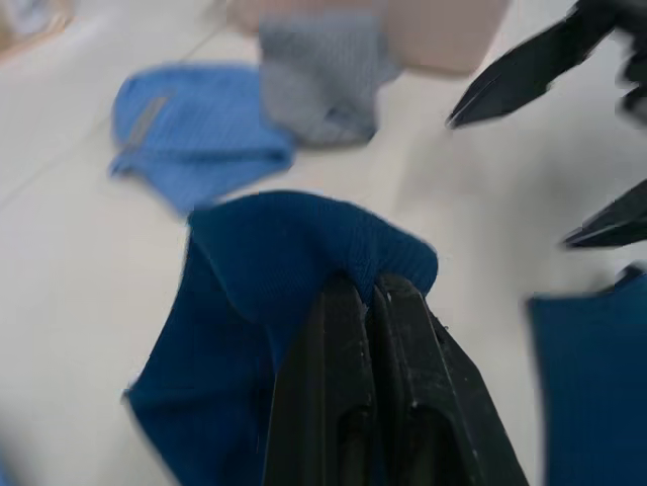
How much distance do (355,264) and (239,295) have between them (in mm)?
32

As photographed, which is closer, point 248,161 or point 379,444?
point 379,444

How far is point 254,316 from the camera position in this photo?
0.327 ft

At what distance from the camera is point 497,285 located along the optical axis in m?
0.195

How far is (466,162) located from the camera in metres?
0.252

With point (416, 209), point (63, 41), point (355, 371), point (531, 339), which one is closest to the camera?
point (355, 371)

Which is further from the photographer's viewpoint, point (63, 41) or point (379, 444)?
point (63, 41)

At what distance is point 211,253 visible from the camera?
0.098m

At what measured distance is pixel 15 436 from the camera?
14.8 centimetres

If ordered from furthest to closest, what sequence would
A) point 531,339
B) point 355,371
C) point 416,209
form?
point 416,209 → point 531,339 → point 355,371

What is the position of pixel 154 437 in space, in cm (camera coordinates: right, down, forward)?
(-5.5, 6.4, 12.9)

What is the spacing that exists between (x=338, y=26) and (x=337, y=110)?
0.180 ft

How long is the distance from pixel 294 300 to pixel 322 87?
8.10 inches

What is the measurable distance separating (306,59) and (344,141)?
0.207 feet

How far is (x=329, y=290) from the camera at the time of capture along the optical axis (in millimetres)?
78

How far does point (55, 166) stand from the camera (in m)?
0.239

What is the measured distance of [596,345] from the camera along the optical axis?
0.171 m

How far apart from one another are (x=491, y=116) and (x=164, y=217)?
0.585 ft

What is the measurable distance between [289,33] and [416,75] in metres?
0.110

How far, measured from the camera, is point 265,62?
27.1cm

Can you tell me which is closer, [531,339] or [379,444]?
[379,444]

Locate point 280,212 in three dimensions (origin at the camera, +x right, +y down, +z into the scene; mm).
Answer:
(-10, -7, 95)

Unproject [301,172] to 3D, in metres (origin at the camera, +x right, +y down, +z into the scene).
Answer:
(-0.013, -0.041, 0.243)
